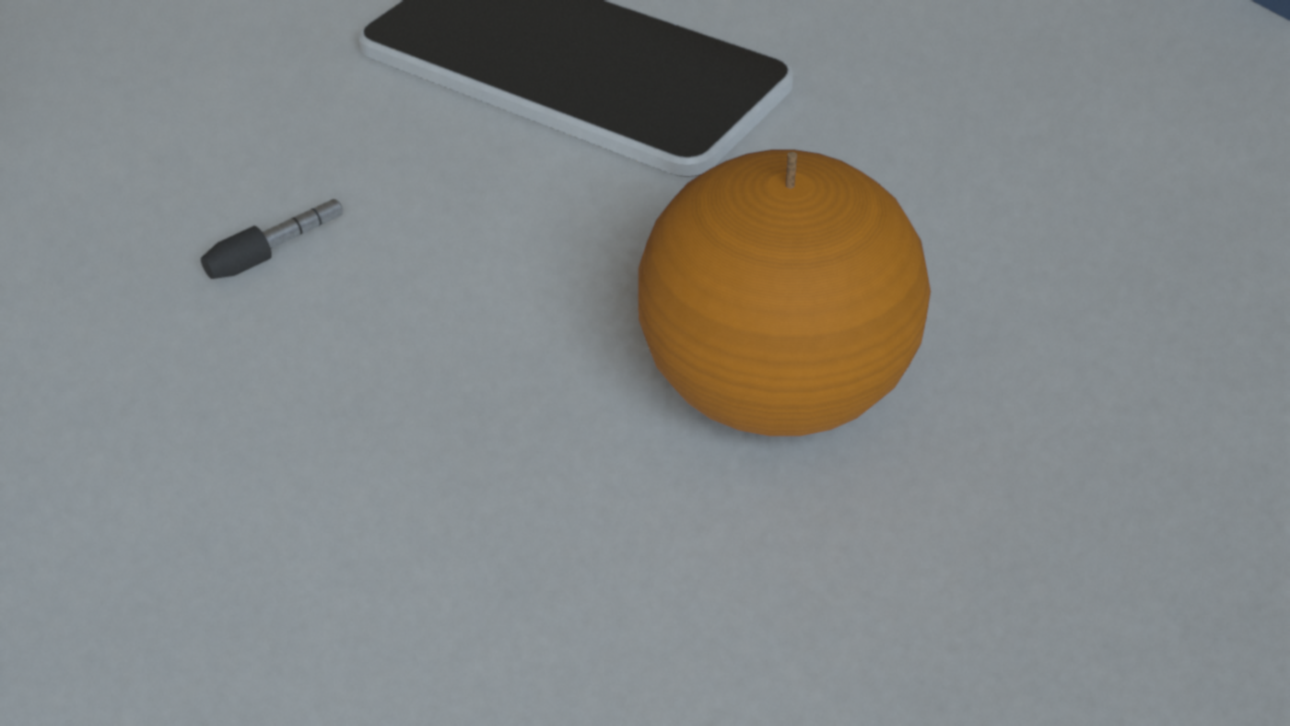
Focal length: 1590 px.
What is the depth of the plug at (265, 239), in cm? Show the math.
Actual size ≈ 5.1 cm
Opposite edges: (203, 269), (340, 204)
Size in the image = √((340 − 203)² + (269 − 204)²) = 152 px
Distance from the camera = focal length × actual size / size in the image = 1590 × 5.1 / 152 = 53.3 cm
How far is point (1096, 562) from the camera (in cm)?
43.2
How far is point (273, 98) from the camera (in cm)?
59.7
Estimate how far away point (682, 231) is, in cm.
43.2
